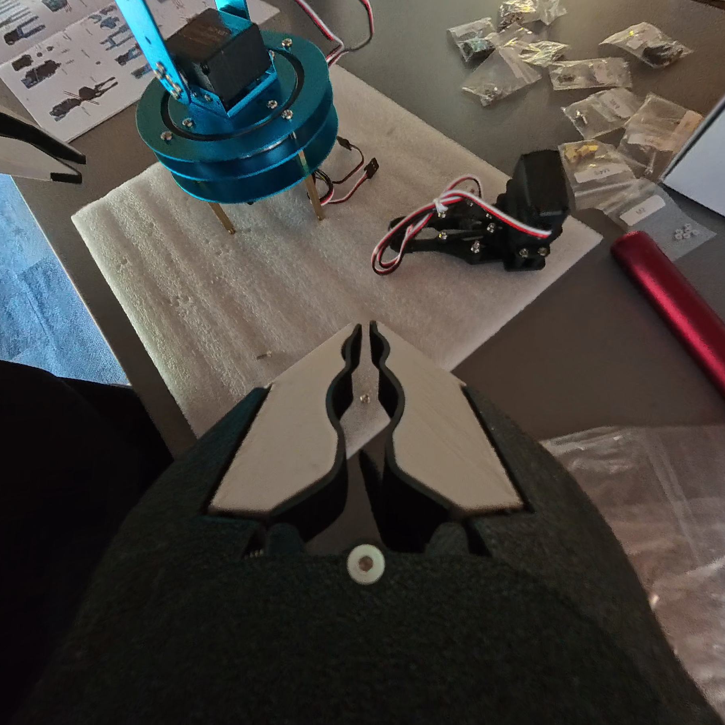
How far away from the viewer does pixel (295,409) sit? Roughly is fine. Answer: Approx. 9cm.
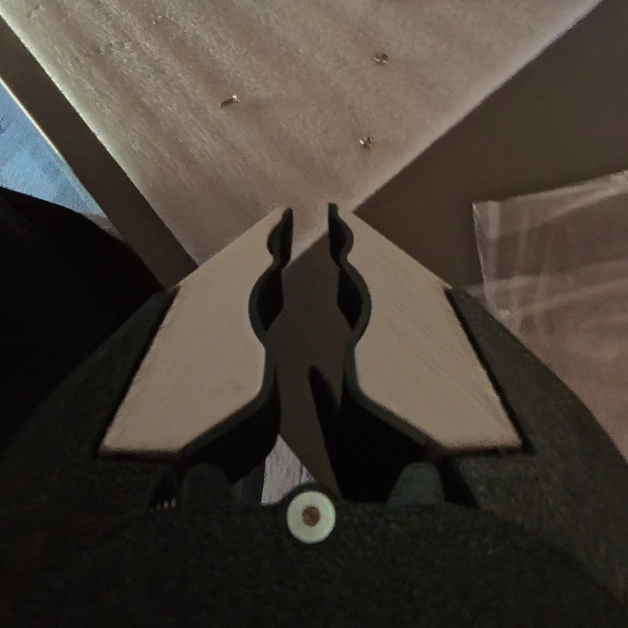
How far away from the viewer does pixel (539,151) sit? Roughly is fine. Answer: Approx. 17cm.
